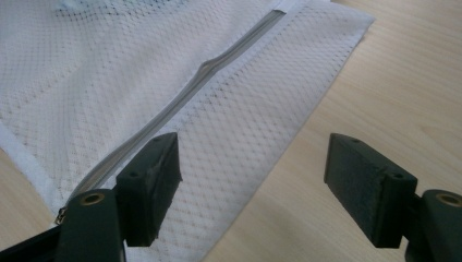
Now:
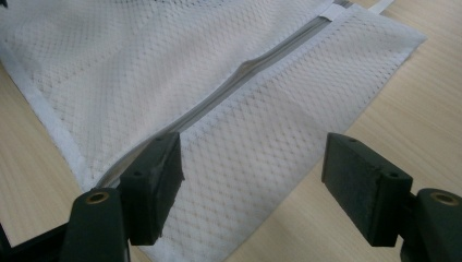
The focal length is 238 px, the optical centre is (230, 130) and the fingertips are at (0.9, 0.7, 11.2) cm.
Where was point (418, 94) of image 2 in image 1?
[374, 72]
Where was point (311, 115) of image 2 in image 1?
[274, 105]
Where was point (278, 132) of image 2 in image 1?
[244, 126]
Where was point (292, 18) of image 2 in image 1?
[248, 14]
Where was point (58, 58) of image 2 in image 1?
[15, 83]
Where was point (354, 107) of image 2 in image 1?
[315, 92]
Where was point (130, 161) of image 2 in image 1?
[100, 174]
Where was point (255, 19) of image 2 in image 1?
[212, 20]
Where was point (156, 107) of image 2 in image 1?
[122, 119]
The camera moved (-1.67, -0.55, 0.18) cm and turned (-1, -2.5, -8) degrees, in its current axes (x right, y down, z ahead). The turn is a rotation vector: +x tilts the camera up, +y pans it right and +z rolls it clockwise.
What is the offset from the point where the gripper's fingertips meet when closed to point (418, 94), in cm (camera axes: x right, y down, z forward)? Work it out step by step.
Match in image 1: (374, 72)
Lens distortion: small
Corrected for the turn = (374, 72) rotated by (1, 2.5, 8) degrees = (396, 88)
Disparity in x = 396 - 418 = -22 px
Pixels from centre = 396 - 230 = 166 px
Depth = (focal length × move right - pixels from centre × move ahead) / disparity = (238 × (-1.67) - 166 × 0.18) / (-22) = (-397.46 - 29.88) / (-22) = -427.34 / (-22) = 19.4 cm
Right of the camera ≈ 15.6 cm
Down from the camera ≈ -3.0 cm
From the fingertips = (right, down, depth) - fingertips = (15.6, -3.0, 19.4) - (0.9, 0.7, 11.2) = (14.7, -3.7, 8.2) cm
Between the fingers? no
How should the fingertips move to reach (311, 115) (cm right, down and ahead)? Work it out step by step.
Match in image 1: (274, 105)
Lens distortion: small
Corrected for the turn = (274, 105) rotated by (1, 2.5, 8) degrees = (288, 108)
Disparity in x = 288 - 311 = -23 px
Pixels from centre = 288 - 230 = 58 px
Depth = (focal length × move right - pixels from centre × move ahead) / disparity = (238 × (-1.67) - 58 × 0.18) / (-23) = (-397.46 - 10.44) / (-23) = -407.9 / (-23) = 17.7 cm
Right of the camera = (x - centre x) × depth / focal length = (311 - 230) × 17.7 / 238 = 6.0 cm
Down from the camera = (y - centre y) × depth / focal length = (115 - 130) × 17.7 / 238 = -1.1 cm
From the fingertips = (right, down, depth) - fingertips = (6.0, -1.1, 17.7) - (0.9, 0.7, 11.2) = (5.1, -1.8, 6.5) cm
Between the fingers? no
